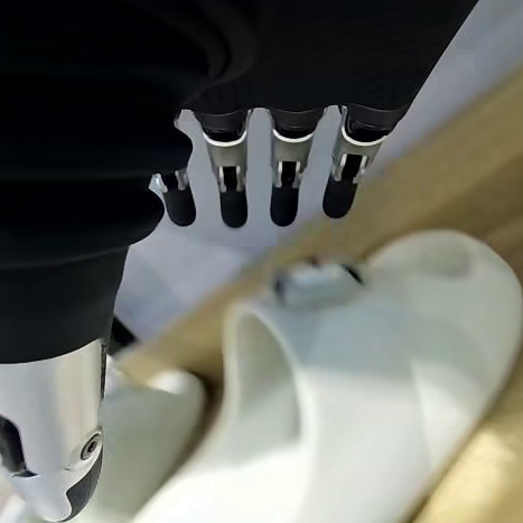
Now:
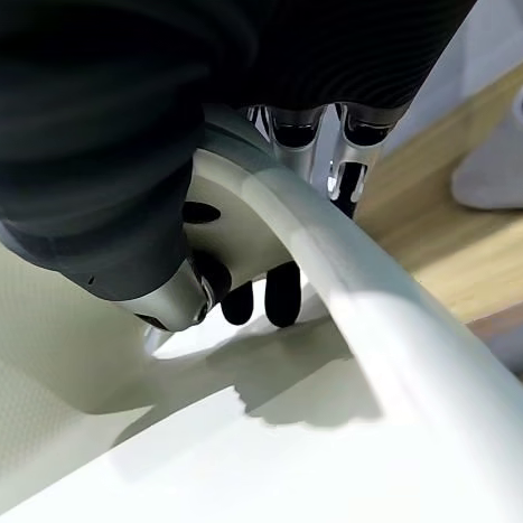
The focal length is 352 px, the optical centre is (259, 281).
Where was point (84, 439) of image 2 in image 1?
out of view
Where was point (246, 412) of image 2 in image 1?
out of view
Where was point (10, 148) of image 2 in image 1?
on the gripper
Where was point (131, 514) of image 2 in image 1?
out of view
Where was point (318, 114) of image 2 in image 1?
on the gripper
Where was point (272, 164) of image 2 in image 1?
moved
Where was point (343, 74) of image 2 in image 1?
on the gripper
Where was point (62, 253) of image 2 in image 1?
on the gripper
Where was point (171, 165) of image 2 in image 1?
on the gripper
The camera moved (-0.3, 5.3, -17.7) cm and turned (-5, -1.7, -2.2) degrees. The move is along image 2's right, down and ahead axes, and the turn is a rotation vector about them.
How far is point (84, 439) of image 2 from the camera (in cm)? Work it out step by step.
Match in image 1: out of view, so can't triangulate
Estimated depth: about 13.7 cm
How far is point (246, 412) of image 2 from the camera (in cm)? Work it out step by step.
Match in image 1: out of view, so can't triangulate
Estimated depth: about 11.5 cm
